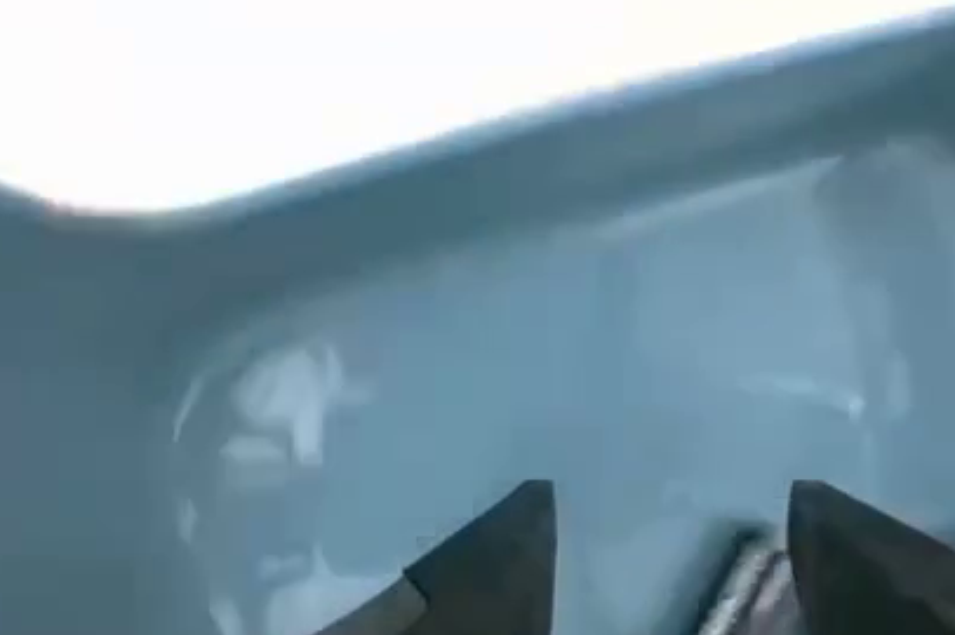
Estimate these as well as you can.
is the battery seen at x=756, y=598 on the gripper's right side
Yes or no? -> Yes
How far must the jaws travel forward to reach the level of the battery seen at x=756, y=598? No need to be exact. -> 4 centimeters
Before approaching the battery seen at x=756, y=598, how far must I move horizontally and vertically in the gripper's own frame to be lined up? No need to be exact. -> Right: 2 centimeters / down: 4 centimeters
